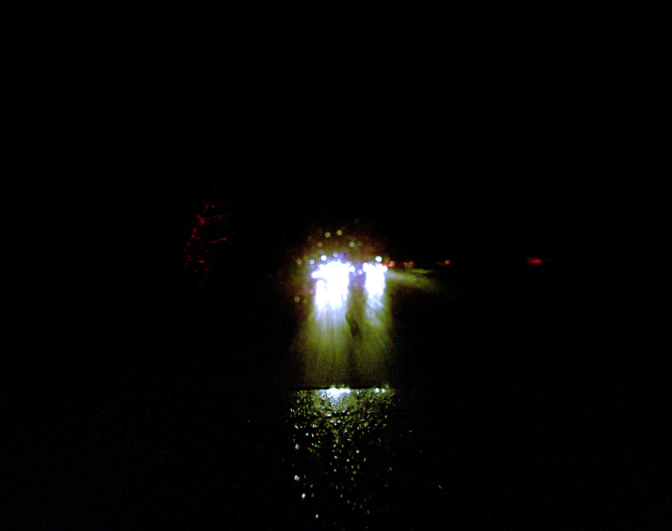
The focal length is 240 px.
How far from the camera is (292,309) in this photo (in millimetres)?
9128

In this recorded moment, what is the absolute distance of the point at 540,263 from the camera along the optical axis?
23.7m

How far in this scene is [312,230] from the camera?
174ft

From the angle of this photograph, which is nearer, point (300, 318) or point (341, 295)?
point (300, 318)

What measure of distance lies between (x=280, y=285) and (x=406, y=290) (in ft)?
35.6

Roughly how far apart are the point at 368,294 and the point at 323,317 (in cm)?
559

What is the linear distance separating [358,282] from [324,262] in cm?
856

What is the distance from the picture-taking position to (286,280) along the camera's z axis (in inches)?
1077

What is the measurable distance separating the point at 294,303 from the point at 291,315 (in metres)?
2.56

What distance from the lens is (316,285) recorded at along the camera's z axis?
1910 centimetres

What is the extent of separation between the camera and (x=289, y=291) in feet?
50.8

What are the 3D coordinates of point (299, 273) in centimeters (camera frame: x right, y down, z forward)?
(-695, 96, 4316)

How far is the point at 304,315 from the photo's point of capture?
26.7 ft

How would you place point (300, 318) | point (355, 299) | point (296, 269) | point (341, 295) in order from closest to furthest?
point (300, 318) < point (355, 299) < point (341, 295) < point (296, 269)

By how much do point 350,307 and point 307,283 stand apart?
1383 cm

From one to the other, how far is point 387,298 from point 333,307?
3.18 meters

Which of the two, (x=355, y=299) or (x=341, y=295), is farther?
(x=341, y=295)

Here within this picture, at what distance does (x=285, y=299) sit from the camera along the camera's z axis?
12.1 m

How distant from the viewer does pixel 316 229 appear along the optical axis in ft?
170

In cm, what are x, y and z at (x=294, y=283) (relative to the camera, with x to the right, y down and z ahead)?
(-411, 146, 2274)

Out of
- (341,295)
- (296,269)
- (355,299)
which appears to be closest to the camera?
(355,299)

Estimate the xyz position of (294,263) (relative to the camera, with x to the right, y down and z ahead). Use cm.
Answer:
(-850, -86, 4712)

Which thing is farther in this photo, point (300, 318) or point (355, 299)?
point (355, 299)
